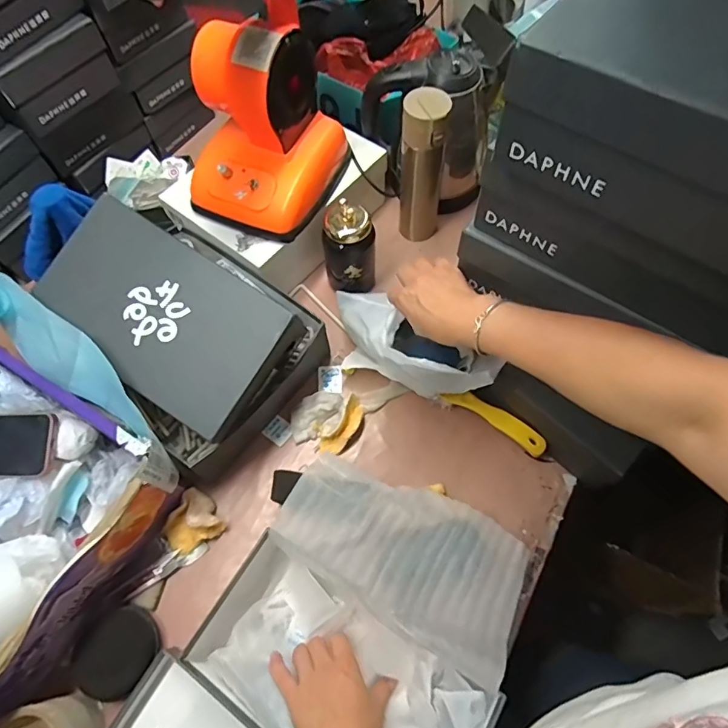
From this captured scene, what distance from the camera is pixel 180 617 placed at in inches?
23.14

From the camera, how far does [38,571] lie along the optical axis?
537 millimetres

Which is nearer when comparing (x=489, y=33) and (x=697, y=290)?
(x=697, y=290)

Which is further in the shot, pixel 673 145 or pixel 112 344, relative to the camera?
pixel 112 344

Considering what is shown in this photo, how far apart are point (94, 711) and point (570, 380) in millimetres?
625

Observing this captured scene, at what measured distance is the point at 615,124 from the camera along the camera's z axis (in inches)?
11.57

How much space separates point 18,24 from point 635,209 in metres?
0.767

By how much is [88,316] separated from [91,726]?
0.454 meters

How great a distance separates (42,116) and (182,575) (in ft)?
2.185

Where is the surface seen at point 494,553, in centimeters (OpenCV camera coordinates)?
(15.1, 21.9, 55.5)

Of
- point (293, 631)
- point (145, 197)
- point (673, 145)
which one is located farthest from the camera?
point (145, 197)

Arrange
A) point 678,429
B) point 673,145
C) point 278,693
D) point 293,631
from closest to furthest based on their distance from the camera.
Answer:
point 673,145
point 678,429
point 278,693
point 293,631

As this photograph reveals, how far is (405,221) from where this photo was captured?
829 millimetres

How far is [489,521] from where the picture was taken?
0.568 m

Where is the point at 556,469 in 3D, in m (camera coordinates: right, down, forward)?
(0.260, 0.142, 0.645)

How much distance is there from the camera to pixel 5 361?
0.596 m

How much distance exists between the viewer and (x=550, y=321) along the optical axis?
1.369ft

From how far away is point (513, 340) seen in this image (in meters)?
0.425

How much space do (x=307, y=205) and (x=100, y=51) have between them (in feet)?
1.241

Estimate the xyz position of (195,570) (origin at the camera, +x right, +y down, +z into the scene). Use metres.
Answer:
(-0.215, 0.263, 0.611)

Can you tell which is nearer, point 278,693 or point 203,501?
point 278,693

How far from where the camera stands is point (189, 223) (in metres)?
0.728
